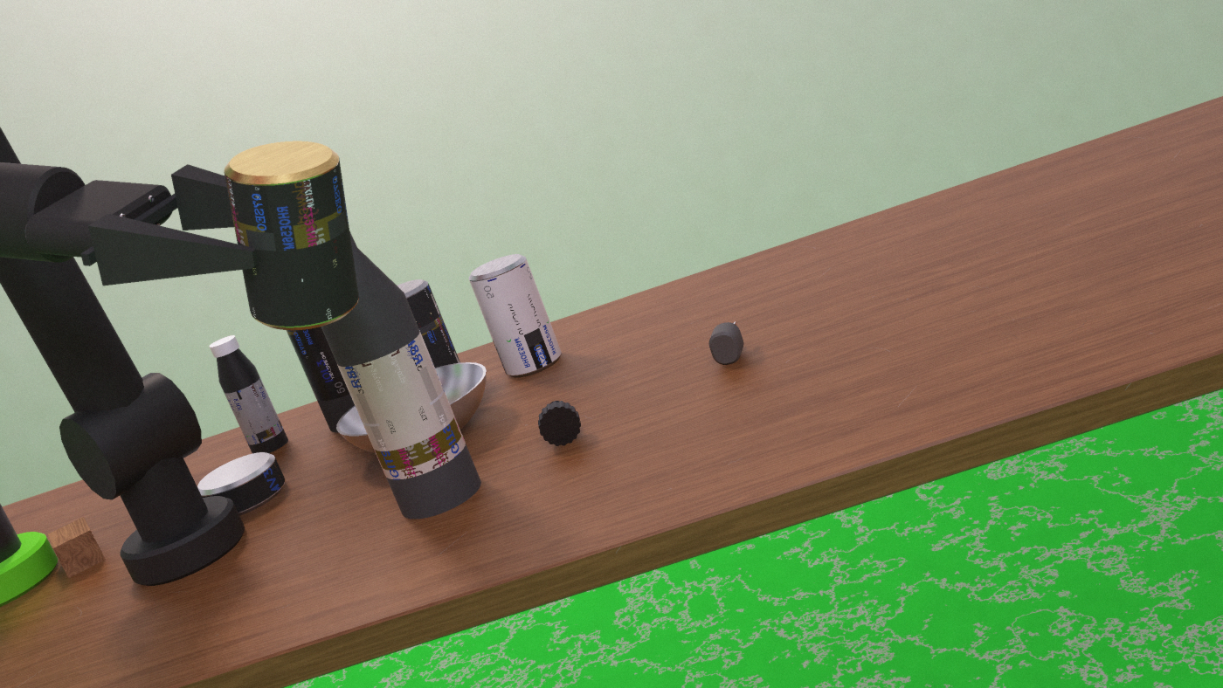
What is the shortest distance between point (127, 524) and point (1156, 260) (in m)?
1.06

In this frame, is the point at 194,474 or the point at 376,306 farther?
the point at 194,474

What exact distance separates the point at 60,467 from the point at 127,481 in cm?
311.3

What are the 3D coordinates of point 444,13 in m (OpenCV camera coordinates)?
(-0.428, -0.846, 3.352)

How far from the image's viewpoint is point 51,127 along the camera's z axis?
11.892 ft

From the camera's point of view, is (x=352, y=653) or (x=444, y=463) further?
(x=444, y=463)

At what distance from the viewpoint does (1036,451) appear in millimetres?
2485

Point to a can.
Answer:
(515, 315)

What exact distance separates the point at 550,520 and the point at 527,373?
389mm

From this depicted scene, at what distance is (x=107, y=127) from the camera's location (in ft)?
11.81

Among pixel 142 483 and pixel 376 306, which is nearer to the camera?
pixel 376 306

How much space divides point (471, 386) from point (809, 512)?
50.7cm

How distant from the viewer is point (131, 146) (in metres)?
3.61

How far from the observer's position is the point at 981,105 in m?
3.24

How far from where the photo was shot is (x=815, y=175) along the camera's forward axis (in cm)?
335.8

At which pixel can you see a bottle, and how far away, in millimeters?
(247,397), 1462 millimeters

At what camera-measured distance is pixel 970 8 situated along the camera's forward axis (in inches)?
124.41

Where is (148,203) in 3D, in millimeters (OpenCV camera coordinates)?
(-326, -99, 923)

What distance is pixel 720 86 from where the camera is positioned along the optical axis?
331.4 cm
